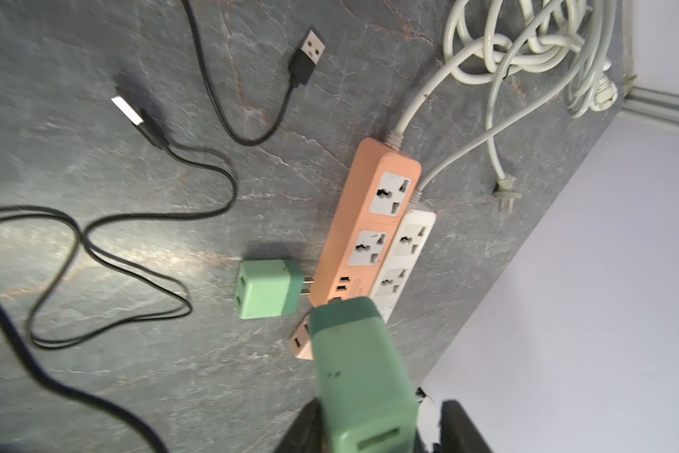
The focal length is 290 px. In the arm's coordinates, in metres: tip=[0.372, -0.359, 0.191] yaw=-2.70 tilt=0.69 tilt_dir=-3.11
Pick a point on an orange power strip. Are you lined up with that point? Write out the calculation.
Orange power strip: pixel (375, 222)
Spot straight below the gripper: (226, 193)
Gap right in the image ≈ 0.098 m
Gap up in the image ≈ -0.044 m
Image right, in the arm's axes = (cos(yaw), sin(yaw)) = (cos(-2.70), sin(-2.70)) = (-0.904, -0.427)
Image up, in the arm's axes = (-sin(yaw), cos(yaw)) = (0.427, -0.904)
Move = gap right × image right + gap up × image up = 0.098 × (-0.904, -0.427) + (-0.044) × (0.427, -0.904) = (-0.107, -0.002) m
Target = tip + move = (0.372, -0.359) + (-0.107, -0.002) = (0.265, -0.361) m
Distance to move = √((-0.107)² + (-0.002)²) = 0.107 m
Lined up (within 0.02 m)? 0.107 ≥ 0.02, so no
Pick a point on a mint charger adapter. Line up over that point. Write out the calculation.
Mint charger adapter: pixel (361, 365)
Spot straight below the gripper: (226, 193)
Gap right in the image ≈ -0.002 m
Gap up in the image ≈ 0.026 m, ignoring height (the point only appears below the landing spot because of the viewpoint)
Image right, in the arm's axes = (cos(yaw), sin(yaw)) = (cos(-2.70), sin(-2.70)) = (-0.904, -0.427)
Image up, in the arm's axes = (-sin(yaw), cos(yaw)) = (0.427, -0.904)
Move = gap right × image right + gap up × image up = -0.002 × (-0.904, -0.427) + 0.026 × (0.427, -0.904) = (0.013, -0.023) m
Target = tip + move = (0.372, -0.359) + (0.013, -0.023) = (0.385, -0.382) m
Distance to move = √(0.013² + (-0.023)²) = 0.026 m
Lined up to begin with (within 0.02 m)? 0.026 ≥ 0.02, so no
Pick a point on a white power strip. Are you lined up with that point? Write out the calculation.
White power strip: pixel (408, 250)
Spot straight below the gripper: (226, 193)
Gap right in the image ≈ 0.140 m
Gap up in the image ≈ -0.094 m
Image right, in the arm's axes = (cos(yaw), sin(yaw)) = (cos(-2.70), sin(-2.70)) = (-0.904, -0.427)
Image up, in the arm's axes = (-sin(yaw), cos(yaw)) = (0.427, -0.904)
Move = gap right × image right + gap up × image up = 0.140 × (-0.904, -0.427) + (-0.094) × (0.427, -0.904) = (-0.167, 0.025) m
Target = tip + move = (0.372, -0.359) + (-0.167, 0.025) = (0.205, -0.334) m
Distance to move = √((-0.167)² + 0.025²) = 0.169 m
Lined up (within 0.02 m)? 0.169 ≥ 0.02, so no
